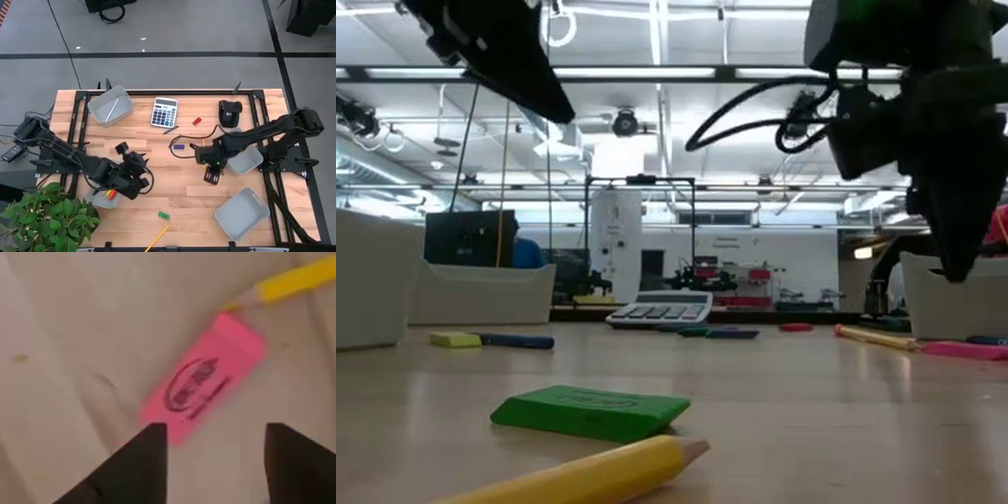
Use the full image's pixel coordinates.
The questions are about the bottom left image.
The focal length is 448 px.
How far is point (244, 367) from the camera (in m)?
0.150
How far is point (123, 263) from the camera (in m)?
0.150
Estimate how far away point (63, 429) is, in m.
0.175
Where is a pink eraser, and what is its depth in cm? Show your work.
Location: (201, 382)
Edges: (180, 360), (222, 396)
Size in the image = √((222 − 180)² + (396 − 360)²) = 55 px
Real size ≈ 1.9 cm
Depth = focal length × real size / size in the image = 448 × 1.9 / 55 = 15.5 cm
